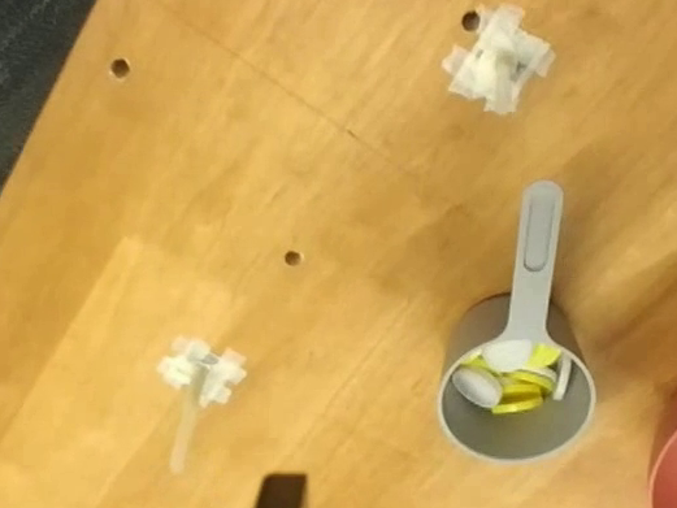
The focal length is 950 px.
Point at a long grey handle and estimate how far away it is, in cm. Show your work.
Position in the image: (541, 199)
Edges: (524, 338), (547, 181)
Apparent size = sqrt((547 - 524)^2 + (338 - 181)^2) = 159 px
True size: about 8.1 cm
Depth = focal length * true size / apparent size = 950 * 8.1 / 159 = 48.4 cm
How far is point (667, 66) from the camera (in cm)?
46.4
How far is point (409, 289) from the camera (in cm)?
54.6
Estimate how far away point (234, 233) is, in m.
0.529
